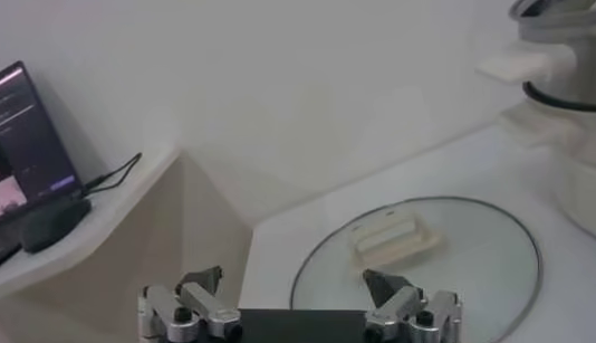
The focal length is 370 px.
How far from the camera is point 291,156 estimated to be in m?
0.682

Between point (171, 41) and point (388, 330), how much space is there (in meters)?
0.598

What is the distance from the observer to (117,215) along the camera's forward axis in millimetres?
453

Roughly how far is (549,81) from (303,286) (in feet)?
1.119

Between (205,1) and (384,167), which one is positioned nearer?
(205,1)

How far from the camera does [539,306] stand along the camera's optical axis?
0.326 meters

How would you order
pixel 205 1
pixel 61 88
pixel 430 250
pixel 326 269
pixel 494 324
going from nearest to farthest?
pixel 494 324 → pixel 430 250 → pixel 326 269 → pixel 205 1 → pixel 61 88

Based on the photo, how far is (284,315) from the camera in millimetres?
163

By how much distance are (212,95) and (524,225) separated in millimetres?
500

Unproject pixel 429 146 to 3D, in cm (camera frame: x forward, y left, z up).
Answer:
(66.7, -23.2, 4.3)

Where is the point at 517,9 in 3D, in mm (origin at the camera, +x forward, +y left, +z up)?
(361, -207, 152)

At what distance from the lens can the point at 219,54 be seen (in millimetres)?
619

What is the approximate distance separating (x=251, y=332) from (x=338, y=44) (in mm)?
541

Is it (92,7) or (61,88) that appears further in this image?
(61,88)

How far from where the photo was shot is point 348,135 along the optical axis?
66.4cm

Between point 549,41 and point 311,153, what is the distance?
42.2 cm

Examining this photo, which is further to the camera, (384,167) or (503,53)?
(384,167)

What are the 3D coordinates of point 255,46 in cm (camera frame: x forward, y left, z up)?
(61.3, 7.2, 20.7)

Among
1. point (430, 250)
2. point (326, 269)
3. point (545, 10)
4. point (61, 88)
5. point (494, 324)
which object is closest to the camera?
point (494, 324)

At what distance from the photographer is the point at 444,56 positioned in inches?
24.11

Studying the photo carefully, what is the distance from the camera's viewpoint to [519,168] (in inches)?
20.10

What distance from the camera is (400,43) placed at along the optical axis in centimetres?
60.7

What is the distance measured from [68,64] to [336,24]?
469mm
